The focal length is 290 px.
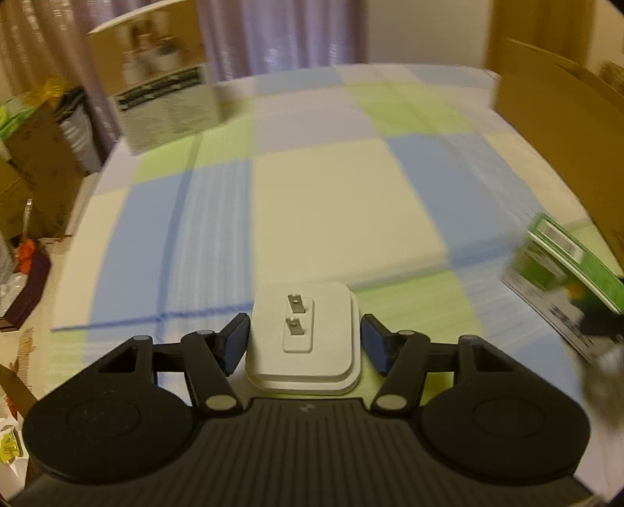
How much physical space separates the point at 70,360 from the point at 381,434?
238 mm

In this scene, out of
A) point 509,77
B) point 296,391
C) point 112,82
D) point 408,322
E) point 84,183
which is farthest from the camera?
point 84,183

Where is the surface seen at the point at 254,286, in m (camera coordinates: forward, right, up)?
(0.199, -0.037, -0.026)

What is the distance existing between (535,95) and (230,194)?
0.41 meters

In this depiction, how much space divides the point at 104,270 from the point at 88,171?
119.5 cm

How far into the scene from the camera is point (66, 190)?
0.78 meters

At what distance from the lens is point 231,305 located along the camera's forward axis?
19.0cm

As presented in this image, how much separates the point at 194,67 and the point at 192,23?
0.06 m

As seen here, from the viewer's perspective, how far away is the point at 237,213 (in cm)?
24.3

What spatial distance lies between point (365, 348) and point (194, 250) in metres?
0.15

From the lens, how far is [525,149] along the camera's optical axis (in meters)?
0.29

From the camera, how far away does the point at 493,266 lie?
193 millimetres

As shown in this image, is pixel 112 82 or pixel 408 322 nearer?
pixel 408 322

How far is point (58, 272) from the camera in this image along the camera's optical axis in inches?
22.15

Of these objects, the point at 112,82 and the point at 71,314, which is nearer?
the point at 71,314

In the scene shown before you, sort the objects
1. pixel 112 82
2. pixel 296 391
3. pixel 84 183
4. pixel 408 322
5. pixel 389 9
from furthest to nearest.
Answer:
1. pixel 84 183
2. pixel 389 9
3. pixel 112 82
4. pixel 408 322
5. pixel 296 391

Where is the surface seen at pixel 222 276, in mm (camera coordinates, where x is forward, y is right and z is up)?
(205, -62, -20)

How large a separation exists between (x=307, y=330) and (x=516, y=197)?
25.4 cm

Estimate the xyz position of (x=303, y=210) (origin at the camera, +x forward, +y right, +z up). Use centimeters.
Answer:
(24.1, -0.3, 3.2)

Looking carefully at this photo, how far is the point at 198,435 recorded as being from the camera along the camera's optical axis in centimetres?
4.8

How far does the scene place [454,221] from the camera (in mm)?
223

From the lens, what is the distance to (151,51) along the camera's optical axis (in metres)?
0.23

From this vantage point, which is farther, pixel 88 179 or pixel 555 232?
pixel 88 179
